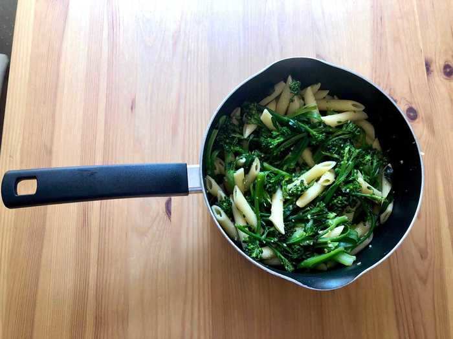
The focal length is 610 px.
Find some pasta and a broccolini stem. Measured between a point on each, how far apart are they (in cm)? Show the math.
Pasta: at (298, 177), depth ≈ 56.8 cm
Broccolini stem: at (259, 197), depth ≈ 56.1 cm
Offset across the image ≈ 4.1 cm
Depth offset = 56.8 − 56.1 = 0.7 cm
Total distance = √(offset across the image² + depth offset²) = √(4.1² + 0.7²) = 4.2 cm
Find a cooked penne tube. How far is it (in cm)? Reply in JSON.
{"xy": [339, 105], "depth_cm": 59.1}
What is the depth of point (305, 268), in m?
0.550
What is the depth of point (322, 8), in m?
0.645
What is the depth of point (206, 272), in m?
0.588
